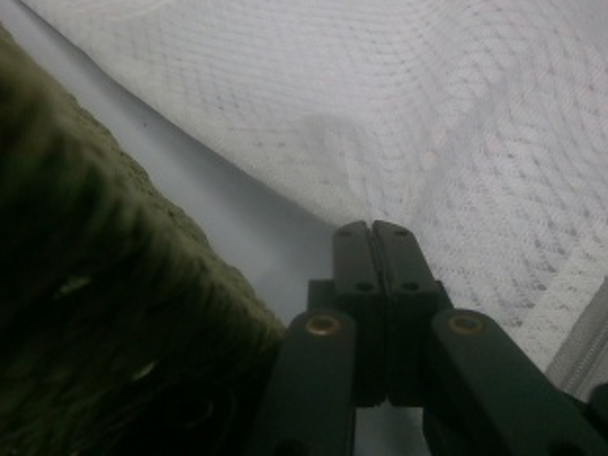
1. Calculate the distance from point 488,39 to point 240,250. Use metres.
Approx. 0.127m
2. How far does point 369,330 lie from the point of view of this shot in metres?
Approx. 0.078m
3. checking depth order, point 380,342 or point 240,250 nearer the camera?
Point 380,342
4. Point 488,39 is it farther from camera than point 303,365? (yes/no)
Yes
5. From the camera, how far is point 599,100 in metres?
Approx. 0.155m
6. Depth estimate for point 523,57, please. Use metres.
Approx. 0.161m
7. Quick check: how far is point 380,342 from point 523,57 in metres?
Approx. 0.140m
